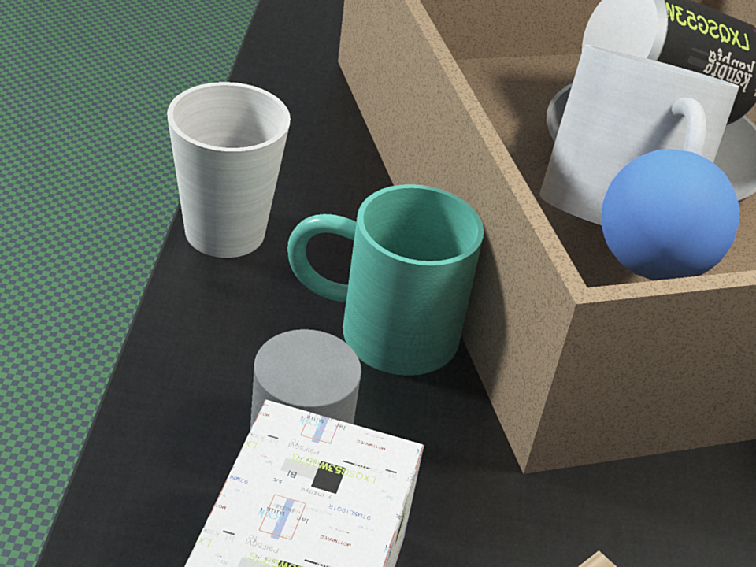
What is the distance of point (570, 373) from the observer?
0.552m

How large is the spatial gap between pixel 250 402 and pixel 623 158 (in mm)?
243

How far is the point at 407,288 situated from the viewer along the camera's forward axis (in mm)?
599

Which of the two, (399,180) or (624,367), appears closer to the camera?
(624,367)

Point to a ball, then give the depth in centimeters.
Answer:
(670, 215), 54.9 centimeters

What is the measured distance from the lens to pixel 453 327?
0.632m

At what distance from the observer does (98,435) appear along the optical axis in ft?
1.921

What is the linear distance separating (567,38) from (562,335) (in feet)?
1.429

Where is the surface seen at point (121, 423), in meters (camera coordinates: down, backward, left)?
(0.071, -0.593, 0.131)

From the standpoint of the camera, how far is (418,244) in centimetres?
66.1

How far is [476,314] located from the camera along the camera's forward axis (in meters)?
0.643

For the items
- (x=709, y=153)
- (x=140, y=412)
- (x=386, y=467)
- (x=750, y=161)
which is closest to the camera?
(x=386, y=467)

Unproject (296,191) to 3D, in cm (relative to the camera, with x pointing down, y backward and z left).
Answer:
(-5.9, -75.3, 5.3)

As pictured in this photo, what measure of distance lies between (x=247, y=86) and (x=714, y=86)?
26.5cm

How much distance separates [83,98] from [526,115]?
159.1cm

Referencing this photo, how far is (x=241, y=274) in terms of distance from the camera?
0.688 meters

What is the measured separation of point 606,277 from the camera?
719 mm

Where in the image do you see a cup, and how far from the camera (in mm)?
(227, 176), 647 mm

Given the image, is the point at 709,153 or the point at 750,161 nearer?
the point at 709,153
